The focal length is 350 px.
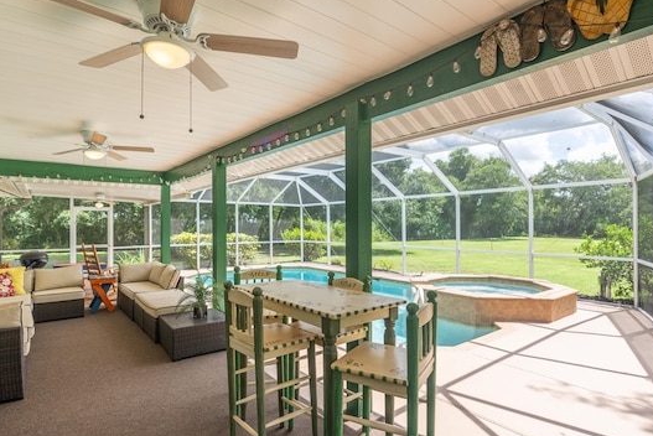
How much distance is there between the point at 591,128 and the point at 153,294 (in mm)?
8112

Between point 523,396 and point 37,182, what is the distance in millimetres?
9724

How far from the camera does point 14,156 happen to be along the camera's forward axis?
625 cm

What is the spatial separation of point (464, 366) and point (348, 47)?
351cm

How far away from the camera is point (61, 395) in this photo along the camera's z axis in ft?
10.4

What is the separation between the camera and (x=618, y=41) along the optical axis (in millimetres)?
1895

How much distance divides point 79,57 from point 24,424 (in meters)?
2.99

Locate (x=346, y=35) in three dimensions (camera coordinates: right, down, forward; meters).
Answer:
(0.14, -1.29, 2.43)

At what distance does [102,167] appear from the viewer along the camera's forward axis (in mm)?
7327

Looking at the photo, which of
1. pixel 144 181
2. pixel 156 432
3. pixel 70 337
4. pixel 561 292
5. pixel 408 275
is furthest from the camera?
pixel 408 275

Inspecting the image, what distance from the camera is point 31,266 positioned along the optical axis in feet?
26.4

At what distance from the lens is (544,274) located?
9.26 m

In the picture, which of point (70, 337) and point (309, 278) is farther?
point (309, 278)

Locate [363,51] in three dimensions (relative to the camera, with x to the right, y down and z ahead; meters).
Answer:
(0.28, -1.28, 2.67)

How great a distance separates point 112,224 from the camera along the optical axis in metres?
10.1

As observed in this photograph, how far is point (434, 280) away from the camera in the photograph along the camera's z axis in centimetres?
866

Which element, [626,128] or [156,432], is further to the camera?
[626,128]

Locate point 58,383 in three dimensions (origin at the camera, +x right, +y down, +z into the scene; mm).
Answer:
(-2731, 1686, 3431)

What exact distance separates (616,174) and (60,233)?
533 inches

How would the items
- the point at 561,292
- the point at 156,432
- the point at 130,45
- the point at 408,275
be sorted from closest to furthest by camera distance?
the point at 130,45, the point at 156,432, the point at 561,292, the point at 408,275

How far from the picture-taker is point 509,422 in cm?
285

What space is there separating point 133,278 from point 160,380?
12.7ft

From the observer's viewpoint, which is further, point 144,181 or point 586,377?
point 144,181
